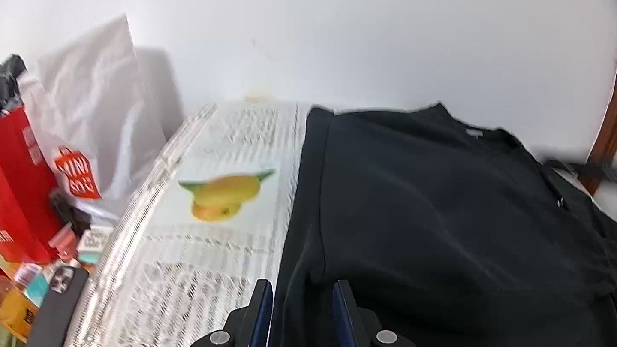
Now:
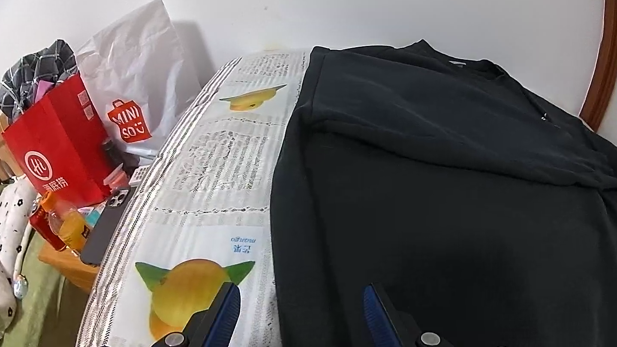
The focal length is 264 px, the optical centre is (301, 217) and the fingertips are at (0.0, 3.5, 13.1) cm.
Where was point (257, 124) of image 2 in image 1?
[231, 249]
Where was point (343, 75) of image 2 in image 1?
[355, 163]
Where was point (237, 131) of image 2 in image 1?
[200, 264]
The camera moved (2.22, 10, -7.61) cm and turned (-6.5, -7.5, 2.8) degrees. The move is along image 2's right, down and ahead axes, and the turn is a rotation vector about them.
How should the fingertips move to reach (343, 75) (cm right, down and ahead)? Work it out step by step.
Match in image 1: (355, 163)
Lens distortion: too large to triangulate
Depth by eye ≈ 27.7 cm
Right of the camera ≈ 5.0 cm
Down from the camera ≈ -16.9 cm
Offset = (right, down, depth) - fingertips = (5.0, -16.9, 27.7) - (0.0, 3.5, 13.1) = (5.0, -20.4, 14.6) cm
Between the fingers? no
